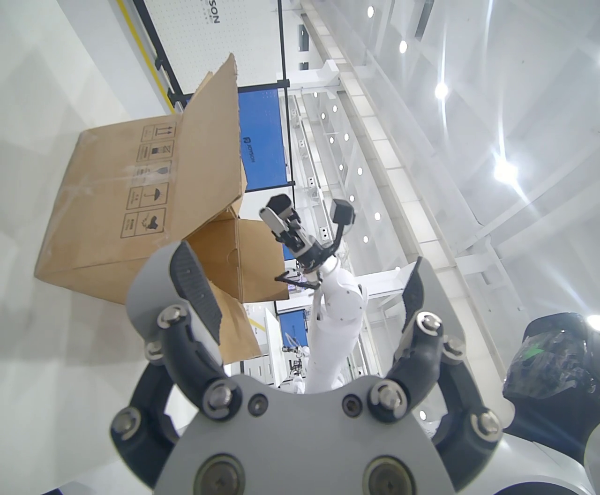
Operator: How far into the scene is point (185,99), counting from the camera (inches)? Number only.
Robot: 82.4
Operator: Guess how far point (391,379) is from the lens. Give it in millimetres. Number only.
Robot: 66
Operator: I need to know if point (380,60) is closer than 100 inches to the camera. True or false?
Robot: False.
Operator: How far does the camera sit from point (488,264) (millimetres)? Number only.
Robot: 4200
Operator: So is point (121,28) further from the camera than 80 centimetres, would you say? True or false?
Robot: True.
